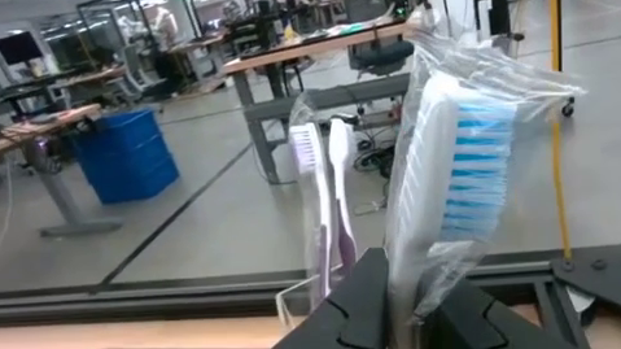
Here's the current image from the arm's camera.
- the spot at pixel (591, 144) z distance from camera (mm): 2225
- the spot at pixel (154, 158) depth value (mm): 3360
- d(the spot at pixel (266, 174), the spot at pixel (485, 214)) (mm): 2855
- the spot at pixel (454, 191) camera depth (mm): 71
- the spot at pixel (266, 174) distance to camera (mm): 2907
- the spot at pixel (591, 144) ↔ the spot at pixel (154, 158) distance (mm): 3019
